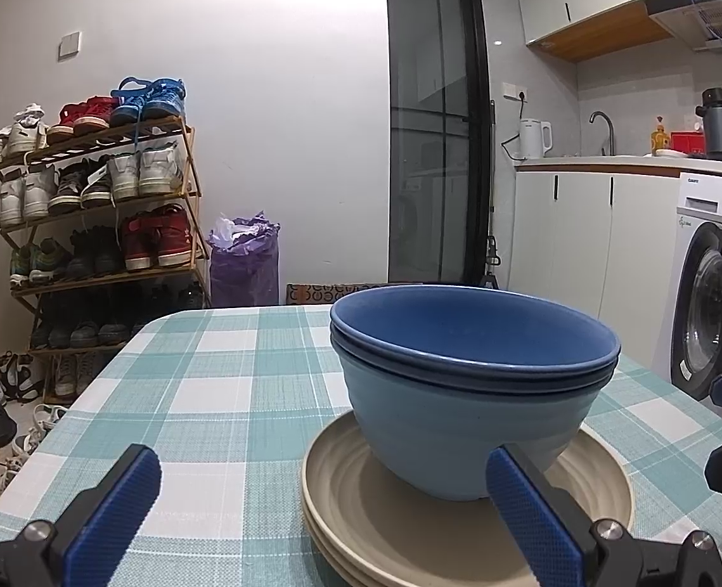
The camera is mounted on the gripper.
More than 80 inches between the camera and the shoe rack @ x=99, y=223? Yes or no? no
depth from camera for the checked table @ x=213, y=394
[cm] 34.5 centimetres
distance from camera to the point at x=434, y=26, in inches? 71.3 inches
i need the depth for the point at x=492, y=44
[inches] 73.2 inches
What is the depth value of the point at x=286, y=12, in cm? 109.7 centimetres
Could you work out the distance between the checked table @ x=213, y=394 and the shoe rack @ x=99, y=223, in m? 1.042 metres
